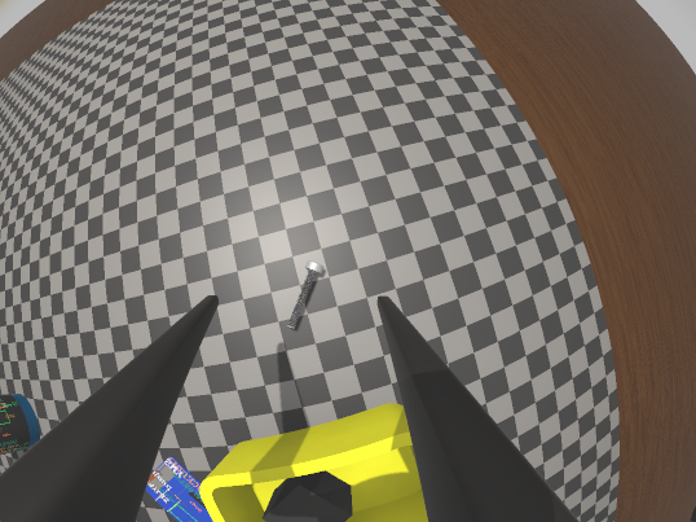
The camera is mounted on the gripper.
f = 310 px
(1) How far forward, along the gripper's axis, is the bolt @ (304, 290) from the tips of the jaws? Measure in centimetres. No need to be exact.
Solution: 7 cm ahead.
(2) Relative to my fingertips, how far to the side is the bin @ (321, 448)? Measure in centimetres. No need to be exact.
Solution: Around 1 cm to the right.
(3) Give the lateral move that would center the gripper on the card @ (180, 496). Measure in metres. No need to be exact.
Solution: 0.10 m to the left or so.
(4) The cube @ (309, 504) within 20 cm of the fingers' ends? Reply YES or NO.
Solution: YES.
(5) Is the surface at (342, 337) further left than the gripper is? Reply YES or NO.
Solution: NO.
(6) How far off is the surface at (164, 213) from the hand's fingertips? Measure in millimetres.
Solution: About 159 mm straight-line.
